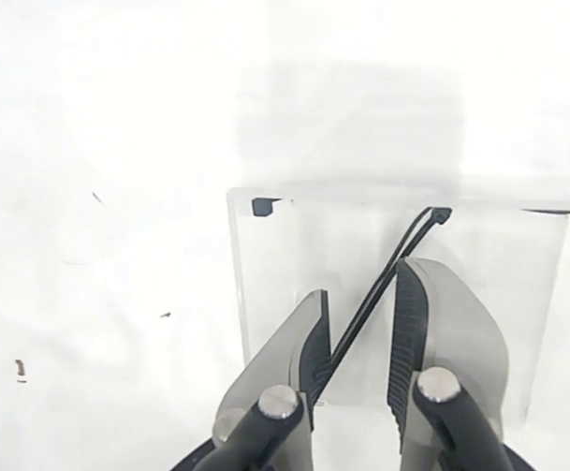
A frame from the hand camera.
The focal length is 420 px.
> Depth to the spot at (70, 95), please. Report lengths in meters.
0.148
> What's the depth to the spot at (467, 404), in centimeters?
7.1
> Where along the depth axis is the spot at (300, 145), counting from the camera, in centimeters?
13.1
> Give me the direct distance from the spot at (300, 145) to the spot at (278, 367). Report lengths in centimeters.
6.7
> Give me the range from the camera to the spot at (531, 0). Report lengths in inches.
4.1
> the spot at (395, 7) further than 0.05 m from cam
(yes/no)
Yes.
